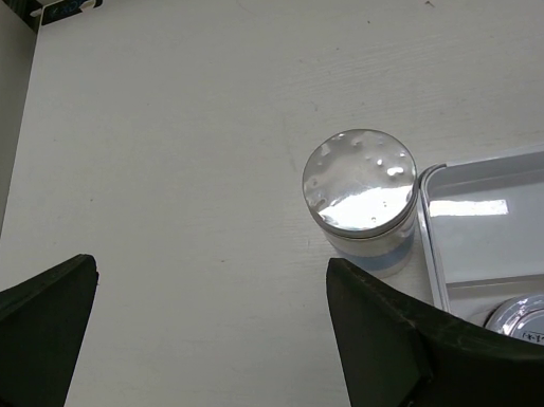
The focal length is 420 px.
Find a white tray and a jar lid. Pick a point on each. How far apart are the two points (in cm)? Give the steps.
White tray: pixel (493, 215), depth: about 30.9 cm
Jar lid: pixel (360, 186), depth: about 21.0 cm
Offset in the image plane: about 13.4 cm
Depth offset = 30.9 - 21.0 = 9.9 cm
Distance = sqrt(offset in the image plane^2 + depth offset^2) = sqrt(13.4^2 + 9.9^2) = 16.7 cm
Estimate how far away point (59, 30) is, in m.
0.59
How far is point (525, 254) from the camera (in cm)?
29.5
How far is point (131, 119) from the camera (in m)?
0.49
